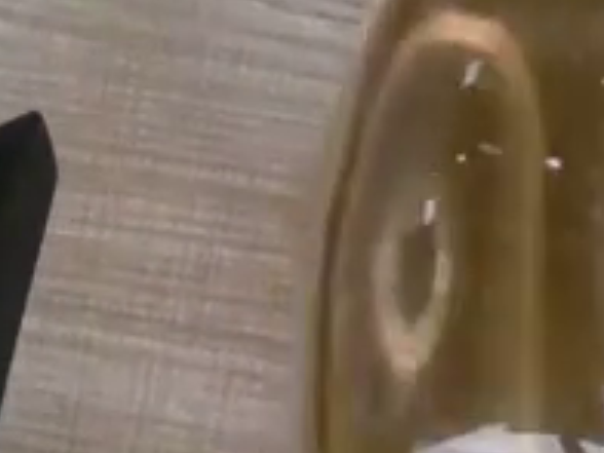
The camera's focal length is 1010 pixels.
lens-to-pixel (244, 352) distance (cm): 19
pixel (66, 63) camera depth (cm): 20
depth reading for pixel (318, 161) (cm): 20
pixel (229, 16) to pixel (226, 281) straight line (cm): 5
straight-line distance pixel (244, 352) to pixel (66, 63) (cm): 7
